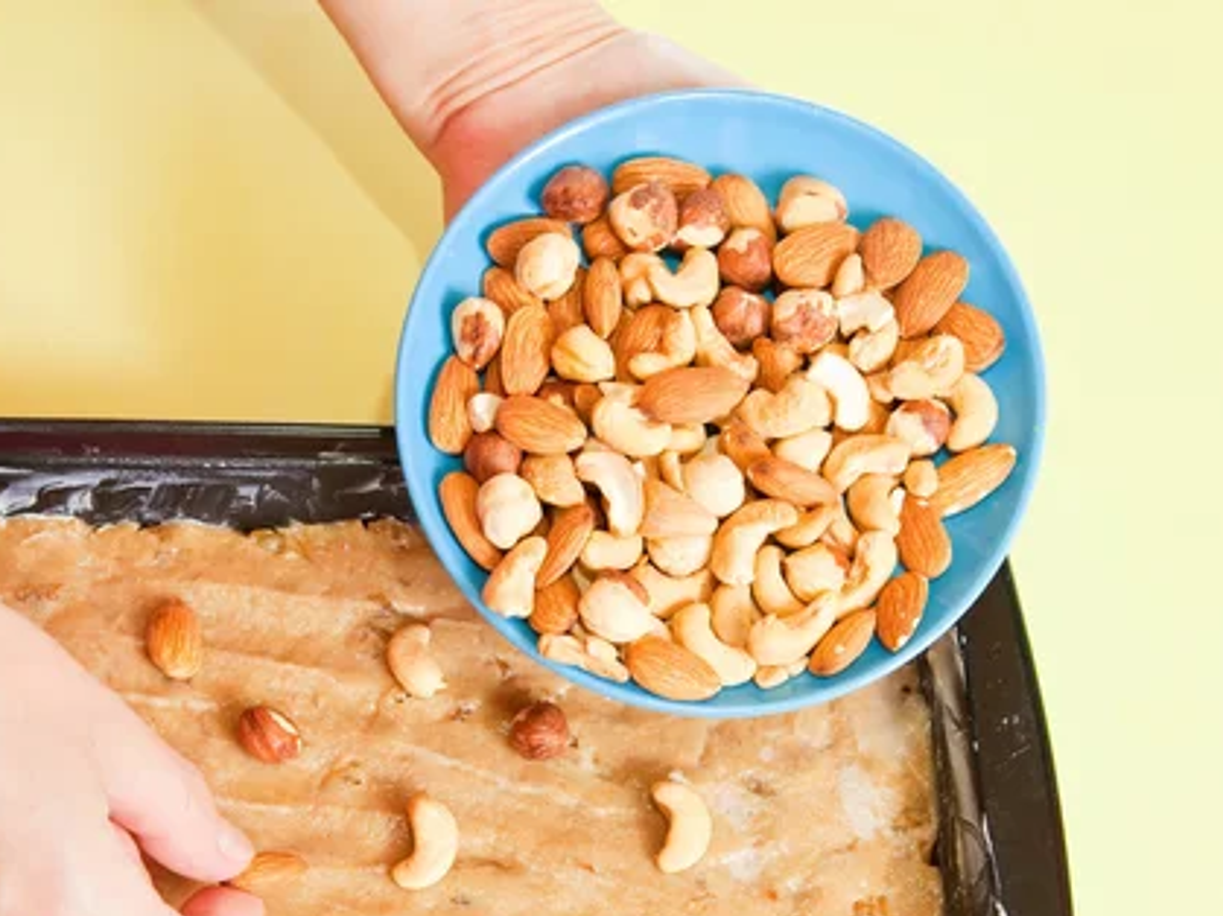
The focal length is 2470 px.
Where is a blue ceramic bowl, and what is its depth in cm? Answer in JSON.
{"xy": [769, 161], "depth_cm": 61.3}
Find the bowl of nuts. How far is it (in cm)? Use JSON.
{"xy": [722, 401], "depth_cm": 59.7}
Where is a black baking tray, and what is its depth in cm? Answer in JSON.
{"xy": [342, 488], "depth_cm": 63.2}
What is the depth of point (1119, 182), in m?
0.742
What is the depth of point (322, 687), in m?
0.628
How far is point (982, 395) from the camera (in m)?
0.600
